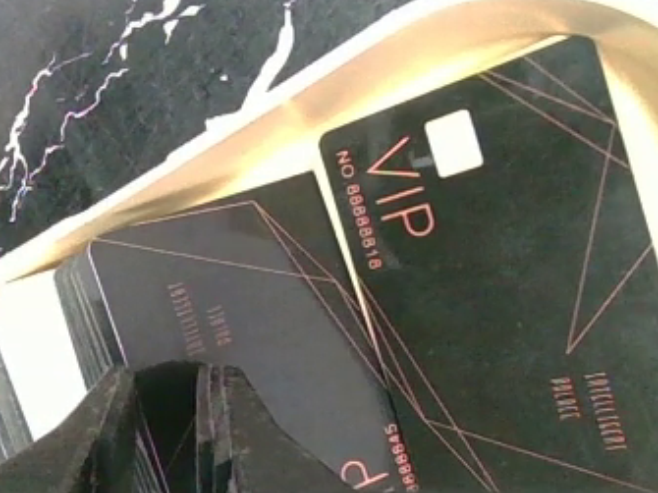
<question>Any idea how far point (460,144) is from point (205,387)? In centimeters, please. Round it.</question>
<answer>7 centimeters or so.</answer>
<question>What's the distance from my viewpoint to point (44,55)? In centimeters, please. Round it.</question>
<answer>It's about 19 centimeters away.</answer>
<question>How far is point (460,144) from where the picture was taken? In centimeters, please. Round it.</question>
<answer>Its depth is about 15 centimeters.</answer>
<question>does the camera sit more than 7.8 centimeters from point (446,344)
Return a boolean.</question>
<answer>True</answer>
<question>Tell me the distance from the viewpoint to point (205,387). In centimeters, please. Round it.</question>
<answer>Point (205,387) sits about 13 centimeters away.</answer>
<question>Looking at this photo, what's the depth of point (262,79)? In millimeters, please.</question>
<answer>Roughly 177 millimeters.</answer>
